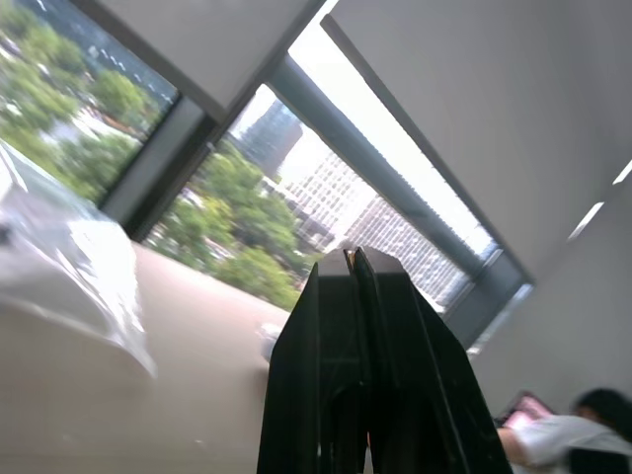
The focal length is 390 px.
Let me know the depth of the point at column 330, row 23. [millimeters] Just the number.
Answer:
906
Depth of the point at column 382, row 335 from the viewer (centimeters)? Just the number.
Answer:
6.3
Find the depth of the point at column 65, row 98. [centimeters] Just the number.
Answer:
92.3
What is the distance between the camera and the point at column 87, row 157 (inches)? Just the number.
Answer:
39.2
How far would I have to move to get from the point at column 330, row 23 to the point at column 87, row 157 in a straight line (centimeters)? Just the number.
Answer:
70.3
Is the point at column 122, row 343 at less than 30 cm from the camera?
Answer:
no
